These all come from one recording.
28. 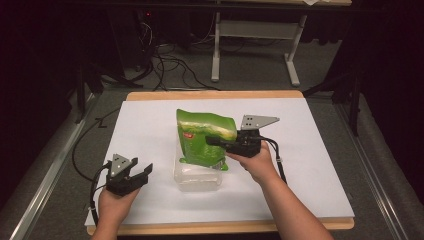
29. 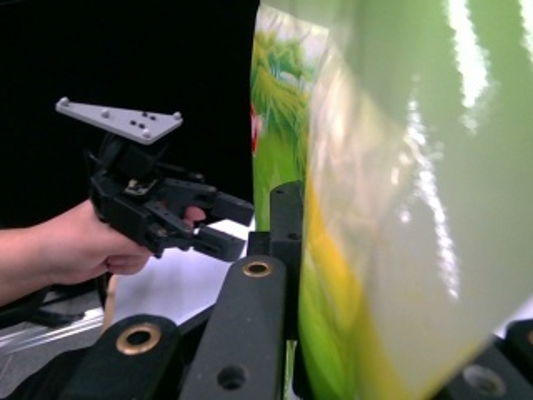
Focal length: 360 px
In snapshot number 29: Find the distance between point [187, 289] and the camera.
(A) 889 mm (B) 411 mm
(B) 411 mm

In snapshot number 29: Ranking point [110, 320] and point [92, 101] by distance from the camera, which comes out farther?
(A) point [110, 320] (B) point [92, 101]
(B) point [92, 101]

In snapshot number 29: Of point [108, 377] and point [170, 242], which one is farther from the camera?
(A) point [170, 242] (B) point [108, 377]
(A) point [170, 242]

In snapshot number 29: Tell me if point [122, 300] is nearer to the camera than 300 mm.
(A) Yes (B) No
(B) No

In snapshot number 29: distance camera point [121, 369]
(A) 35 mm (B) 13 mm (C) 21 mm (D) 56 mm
(D) 56 mm

